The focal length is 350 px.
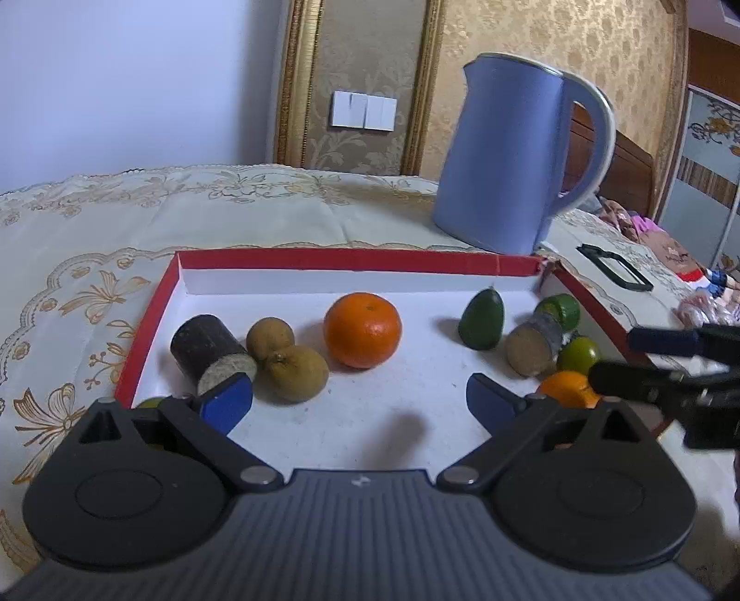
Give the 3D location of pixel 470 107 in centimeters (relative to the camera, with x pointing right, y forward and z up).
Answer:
(12.7, 34.1, 21.3)

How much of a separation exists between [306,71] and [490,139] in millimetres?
533

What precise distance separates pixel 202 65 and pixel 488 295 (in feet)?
2.68

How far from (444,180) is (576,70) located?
4.256 ft

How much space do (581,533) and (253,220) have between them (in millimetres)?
366

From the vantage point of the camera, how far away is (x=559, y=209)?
13.57 inches

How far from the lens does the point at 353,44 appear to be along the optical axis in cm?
66.8

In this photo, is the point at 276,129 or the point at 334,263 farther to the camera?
the point at 276,129

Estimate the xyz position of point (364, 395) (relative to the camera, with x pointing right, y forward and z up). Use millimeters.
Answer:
(2, 178, -55)

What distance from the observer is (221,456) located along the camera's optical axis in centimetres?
6.5

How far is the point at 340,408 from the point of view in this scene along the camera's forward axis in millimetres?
169

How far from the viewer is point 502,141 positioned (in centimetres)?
32.1

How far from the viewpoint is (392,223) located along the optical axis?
0.40 metres

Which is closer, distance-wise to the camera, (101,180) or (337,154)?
(101,180)

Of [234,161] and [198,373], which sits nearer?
[198,373]

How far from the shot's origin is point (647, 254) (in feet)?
1.74

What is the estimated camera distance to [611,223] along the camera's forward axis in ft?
2.65

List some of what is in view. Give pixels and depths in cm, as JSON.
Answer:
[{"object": "orange", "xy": [361, 330], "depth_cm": 17.8}, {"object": "blue kettle", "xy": [509, 162], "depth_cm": 32.7}, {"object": "green pointed fruit", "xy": [481, 319], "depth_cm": 21.5}]
